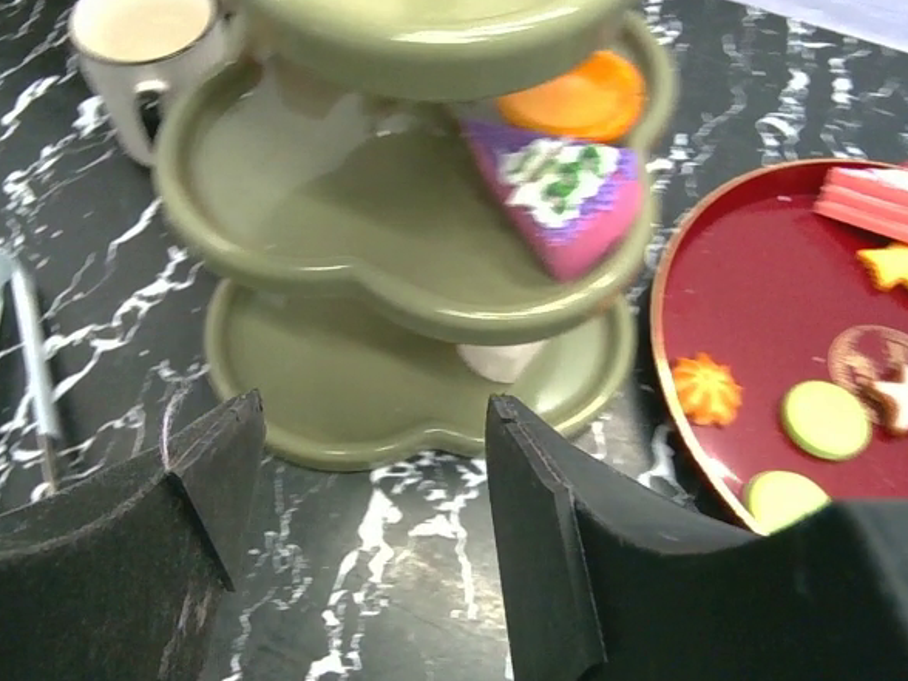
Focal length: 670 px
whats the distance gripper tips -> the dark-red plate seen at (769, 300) 362 mm.
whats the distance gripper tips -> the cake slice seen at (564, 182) 134 mm.
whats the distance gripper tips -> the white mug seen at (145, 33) 335 mm.
